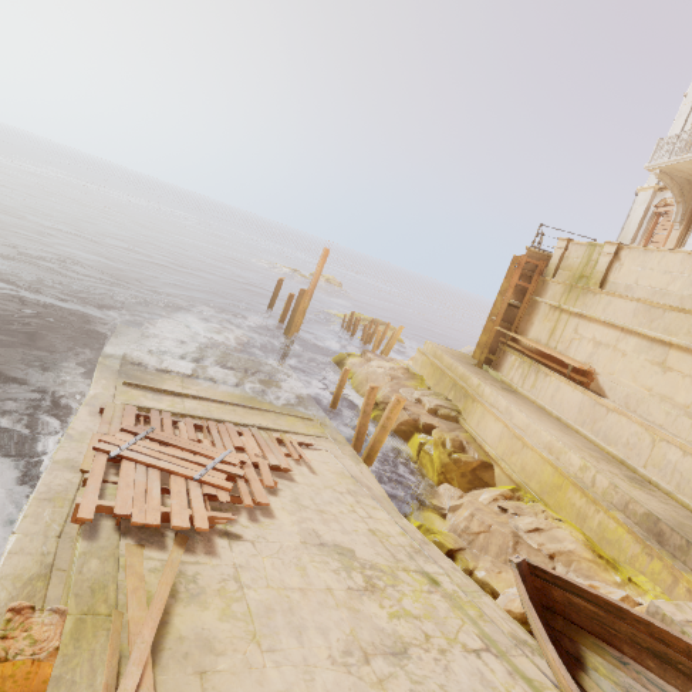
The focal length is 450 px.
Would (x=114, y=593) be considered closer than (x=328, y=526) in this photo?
Yes

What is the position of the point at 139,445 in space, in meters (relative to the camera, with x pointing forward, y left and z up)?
(8.53, 3.85, -1.82)

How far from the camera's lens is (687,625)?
5.73 m

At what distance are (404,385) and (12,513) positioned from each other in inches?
498

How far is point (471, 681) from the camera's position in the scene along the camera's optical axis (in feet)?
18.2

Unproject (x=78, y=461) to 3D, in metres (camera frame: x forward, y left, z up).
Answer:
(8.22, 4.81, -2.03)

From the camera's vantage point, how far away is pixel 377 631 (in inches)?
233

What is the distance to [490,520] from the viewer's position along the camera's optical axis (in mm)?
10574

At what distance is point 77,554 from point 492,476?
10.9m

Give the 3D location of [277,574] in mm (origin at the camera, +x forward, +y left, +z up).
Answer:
(6440, 941, -3059)

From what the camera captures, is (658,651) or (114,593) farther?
(658,651)

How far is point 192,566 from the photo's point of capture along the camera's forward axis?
6.08 meters

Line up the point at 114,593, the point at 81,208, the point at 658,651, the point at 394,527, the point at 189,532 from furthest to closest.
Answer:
the point at 81,208 → the point at 394,527 → the point at 189,532 → the point at 658,651 → the point at 114,593

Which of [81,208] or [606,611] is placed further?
[81,208]

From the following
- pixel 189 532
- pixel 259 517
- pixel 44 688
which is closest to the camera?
pixel 44 688

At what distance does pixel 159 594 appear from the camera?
5.27 m

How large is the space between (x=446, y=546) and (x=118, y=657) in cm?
708

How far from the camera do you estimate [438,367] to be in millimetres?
18437

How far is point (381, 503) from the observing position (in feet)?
33.3

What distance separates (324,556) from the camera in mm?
7265

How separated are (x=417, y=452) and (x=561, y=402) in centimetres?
470

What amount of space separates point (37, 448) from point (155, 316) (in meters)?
13.6

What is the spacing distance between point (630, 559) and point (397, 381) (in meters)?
9.74
